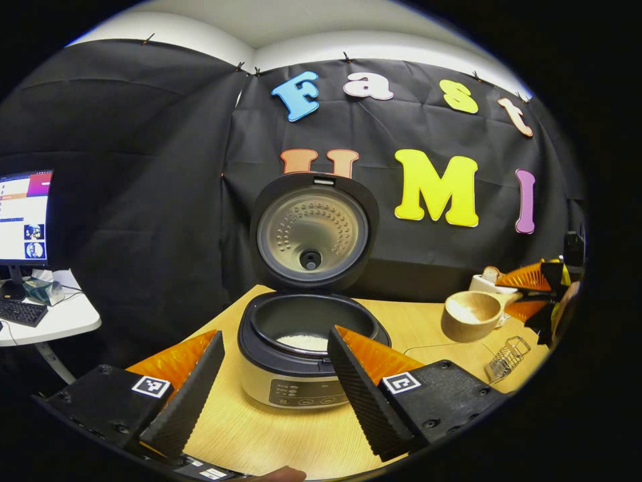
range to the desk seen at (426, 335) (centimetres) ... 48
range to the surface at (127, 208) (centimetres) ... 51
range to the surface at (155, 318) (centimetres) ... 63
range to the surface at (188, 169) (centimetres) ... 70
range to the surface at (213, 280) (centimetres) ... 87
